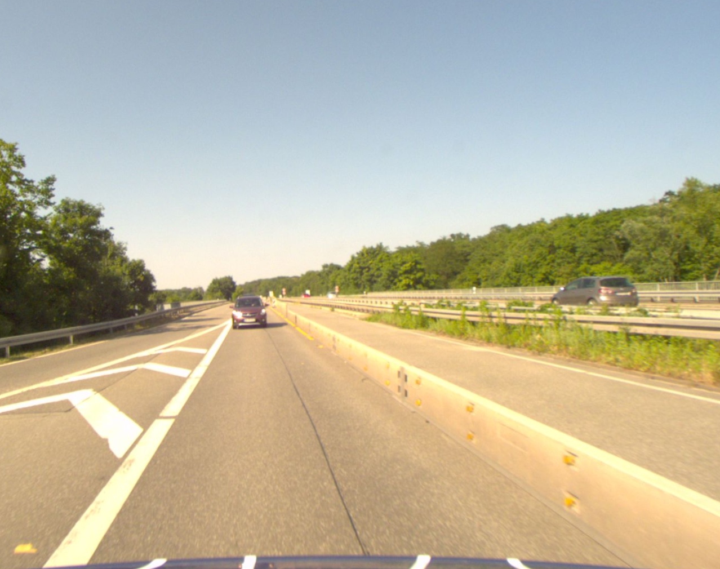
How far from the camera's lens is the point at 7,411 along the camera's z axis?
7.24 m

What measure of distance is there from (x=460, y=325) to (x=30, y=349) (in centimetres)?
1740

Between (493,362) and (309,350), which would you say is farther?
(309,350)

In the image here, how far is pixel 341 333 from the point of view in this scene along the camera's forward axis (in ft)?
69.5

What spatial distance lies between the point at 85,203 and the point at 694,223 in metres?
60.2

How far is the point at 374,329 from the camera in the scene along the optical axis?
23.4 metres

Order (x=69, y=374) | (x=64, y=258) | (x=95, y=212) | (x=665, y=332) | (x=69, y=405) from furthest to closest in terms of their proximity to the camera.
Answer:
1. (x=95, y=212)
2. (x=64, y=258)
3. (x=69, y=374)
4. (x=665, y=332)
5. (x=69, y=405)

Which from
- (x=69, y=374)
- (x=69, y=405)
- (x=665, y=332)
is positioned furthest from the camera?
(x=69, y=374)

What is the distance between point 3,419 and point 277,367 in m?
6.19

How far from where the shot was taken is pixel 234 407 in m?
7.48

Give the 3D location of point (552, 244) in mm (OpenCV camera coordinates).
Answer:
(25395, -5423, 79255)

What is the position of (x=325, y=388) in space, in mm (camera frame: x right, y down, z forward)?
(-695, 1874, 9240)

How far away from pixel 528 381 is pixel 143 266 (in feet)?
129

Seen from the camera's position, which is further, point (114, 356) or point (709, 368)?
point (114, 356)

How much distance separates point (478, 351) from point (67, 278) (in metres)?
24.6

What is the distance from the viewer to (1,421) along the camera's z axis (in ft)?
21.2

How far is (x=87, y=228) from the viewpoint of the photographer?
26365mm

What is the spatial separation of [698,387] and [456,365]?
4.41 m

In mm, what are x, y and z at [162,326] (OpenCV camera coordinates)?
(-11772, 2489, 28493)

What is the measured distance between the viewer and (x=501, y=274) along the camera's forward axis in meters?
79.1

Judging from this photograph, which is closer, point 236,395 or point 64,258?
point 236,395

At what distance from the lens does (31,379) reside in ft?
35.5

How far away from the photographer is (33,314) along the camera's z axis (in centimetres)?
2053
